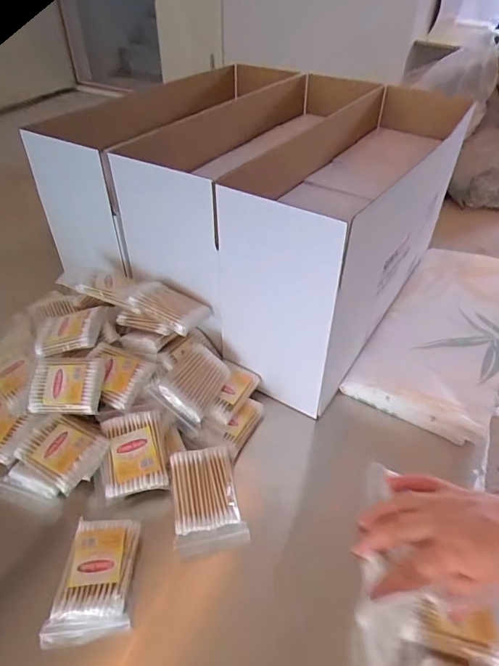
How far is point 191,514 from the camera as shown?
0.386m

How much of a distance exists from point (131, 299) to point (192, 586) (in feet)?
1.487

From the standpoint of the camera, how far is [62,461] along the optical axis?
38.4cm

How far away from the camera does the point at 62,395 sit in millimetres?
422

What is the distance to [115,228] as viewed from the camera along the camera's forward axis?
0.489 meters

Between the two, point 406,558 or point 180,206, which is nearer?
point 406,558

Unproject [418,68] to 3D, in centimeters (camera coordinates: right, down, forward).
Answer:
(75.1, -117.7, 193.6)

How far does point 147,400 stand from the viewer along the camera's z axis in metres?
0.433

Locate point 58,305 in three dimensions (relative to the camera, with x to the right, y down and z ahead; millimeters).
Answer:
(-244, -36, 555)

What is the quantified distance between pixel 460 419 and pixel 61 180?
50.8 cm

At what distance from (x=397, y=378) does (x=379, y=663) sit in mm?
274

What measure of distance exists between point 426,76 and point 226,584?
2.017 m

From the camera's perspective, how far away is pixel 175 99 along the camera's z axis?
59.9cm

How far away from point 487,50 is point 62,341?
215.5 centimetres

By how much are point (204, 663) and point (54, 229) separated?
0.615 metres

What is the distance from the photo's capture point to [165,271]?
49.1cm

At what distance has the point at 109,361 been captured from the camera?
0.442m

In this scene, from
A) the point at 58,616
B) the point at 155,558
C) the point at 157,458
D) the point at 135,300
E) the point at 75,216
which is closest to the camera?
the point at 58,616

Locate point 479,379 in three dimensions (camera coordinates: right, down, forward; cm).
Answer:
(25.8, 5.3, 48.9)

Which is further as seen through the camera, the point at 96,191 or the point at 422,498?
the point at 96,191

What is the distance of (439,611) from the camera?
32.4 cm

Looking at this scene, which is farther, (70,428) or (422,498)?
(70,428)

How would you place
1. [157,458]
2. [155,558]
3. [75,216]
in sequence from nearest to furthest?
[157,458], [75,216], [155,558]
